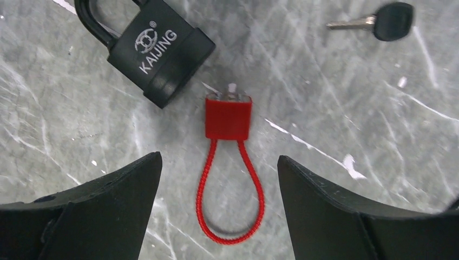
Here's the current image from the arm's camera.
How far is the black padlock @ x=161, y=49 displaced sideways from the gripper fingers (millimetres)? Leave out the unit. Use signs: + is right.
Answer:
-36
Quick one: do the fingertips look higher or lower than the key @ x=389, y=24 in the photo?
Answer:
lower
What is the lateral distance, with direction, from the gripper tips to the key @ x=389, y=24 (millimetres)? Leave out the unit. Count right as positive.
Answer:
+126
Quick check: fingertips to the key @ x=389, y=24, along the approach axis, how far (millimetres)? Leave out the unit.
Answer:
93
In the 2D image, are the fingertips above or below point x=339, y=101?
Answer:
below
